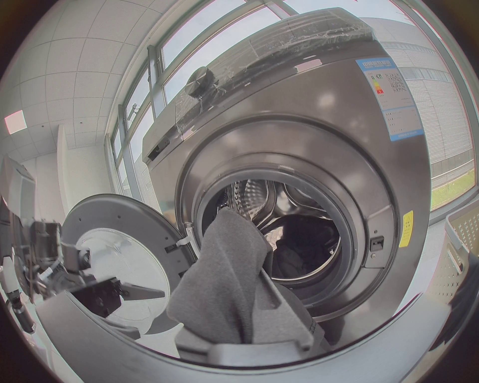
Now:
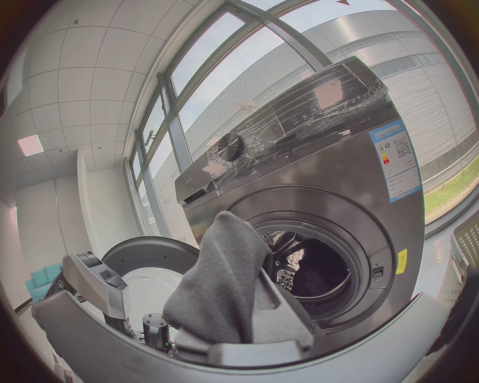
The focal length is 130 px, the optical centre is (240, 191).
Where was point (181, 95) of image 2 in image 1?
[170, 67]
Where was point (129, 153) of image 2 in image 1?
[111, 130]
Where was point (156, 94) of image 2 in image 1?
[144, 67]
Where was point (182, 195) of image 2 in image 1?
[146, 151]
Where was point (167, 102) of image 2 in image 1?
[154, 75]
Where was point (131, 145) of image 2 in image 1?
[114, 121]
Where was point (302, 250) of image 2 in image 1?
[281, 228]
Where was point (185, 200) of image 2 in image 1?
[149, 155]
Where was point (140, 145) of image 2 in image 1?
[123, 120]
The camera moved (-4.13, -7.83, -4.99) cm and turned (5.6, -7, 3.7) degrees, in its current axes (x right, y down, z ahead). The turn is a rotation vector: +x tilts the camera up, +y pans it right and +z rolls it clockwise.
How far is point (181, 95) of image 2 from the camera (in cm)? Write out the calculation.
Same point in image 1: (170, 67)
Lens distortion: too large to triangulate
Depth ~ 124.9 cm
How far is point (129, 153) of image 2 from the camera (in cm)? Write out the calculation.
Same point in image 1: (111, 130)
Lens distortion: too large to triangulate
Depth ~ 292.8 cm
